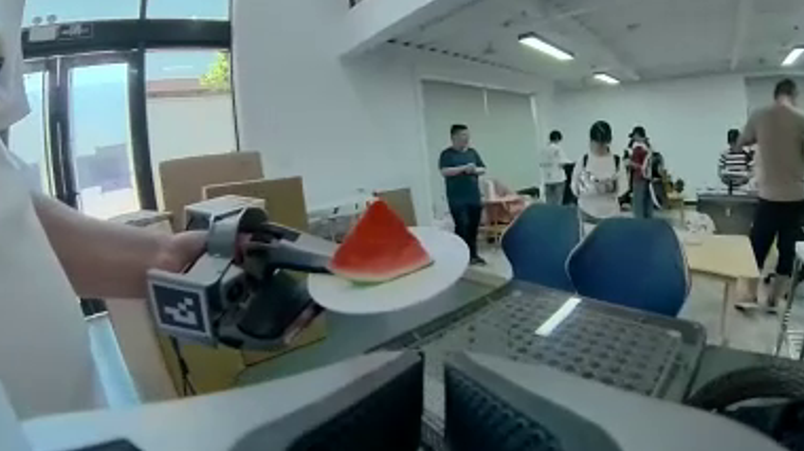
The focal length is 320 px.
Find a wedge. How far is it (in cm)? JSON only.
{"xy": [381, 240], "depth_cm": 27.6}
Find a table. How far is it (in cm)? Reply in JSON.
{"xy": [578, 337], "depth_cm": 71.4}
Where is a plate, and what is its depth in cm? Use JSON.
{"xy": [419, 276], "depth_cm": 27.5}
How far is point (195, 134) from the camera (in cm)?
275.9
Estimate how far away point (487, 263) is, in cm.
380.4
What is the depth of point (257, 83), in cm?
293.2
